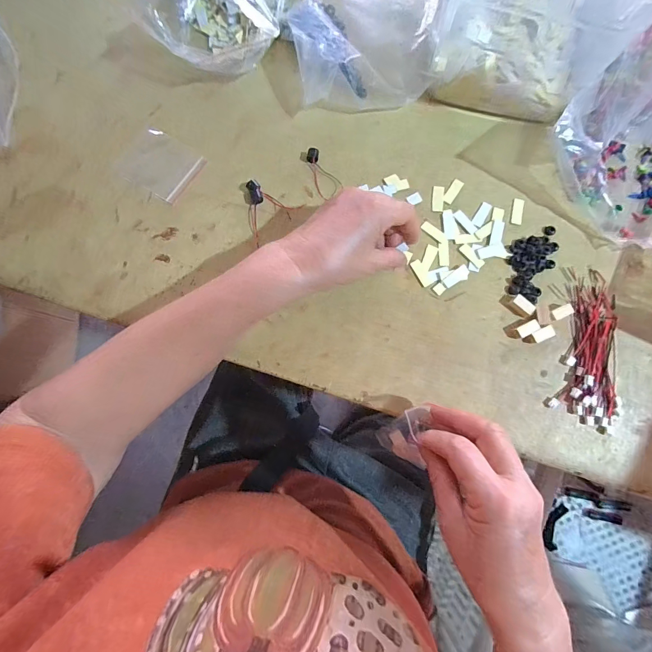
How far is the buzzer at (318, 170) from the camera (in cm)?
35.5
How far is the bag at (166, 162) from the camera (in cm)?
35.7
